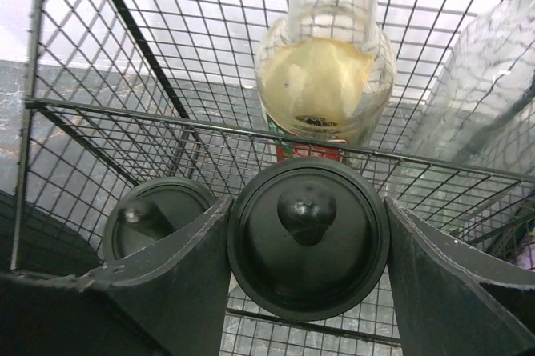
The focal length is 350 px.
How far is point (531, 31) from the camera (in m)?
0.114
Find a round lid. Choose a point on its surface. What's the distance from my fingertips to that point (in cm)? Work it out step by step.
Where the fingertips would meet: pixel (311, 205), depth ~ 14.9 cm
Round lid: pixel (307, 238), depth ~ 12.2 cm
Forward = object depth - fingertip depth = 12.2 - 14.9 = -2.7 cm
Right of the fingertips ~ -0.1 cm
Down from the fingertips ~ 0.9 cm
Straight-line distance = sqrt(forward**2 + right**2 + down**2) = sqrt((-2.7)**2 + (-0.1)**2 + 0.9**2) = 2.8 cm
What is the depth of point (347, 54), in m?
0.138
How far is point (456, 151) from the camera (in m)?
0.159
